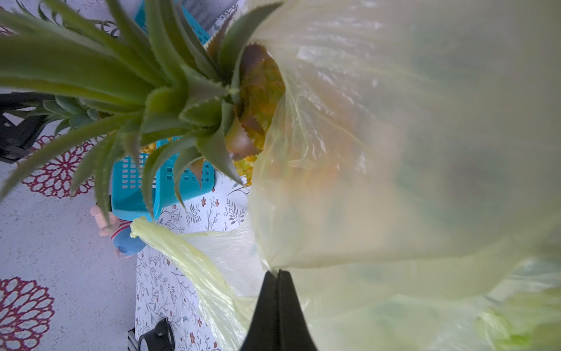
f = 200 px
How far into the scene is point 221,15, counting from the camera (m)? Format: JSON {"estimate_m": 0.39}
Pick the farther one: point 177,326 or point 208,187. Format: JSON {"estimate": "point 177,326"}
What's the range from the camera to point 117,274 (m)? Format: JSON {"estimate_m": 0.63}
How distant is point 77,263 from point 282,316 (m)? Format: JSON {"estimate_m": 0.79}
